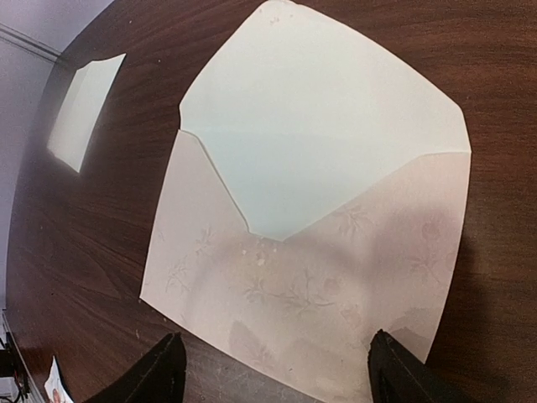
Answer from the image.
**What direction, left or right, puts the gripper in line with the pale pinkish-cream envelope at x=310, y=277?**
right

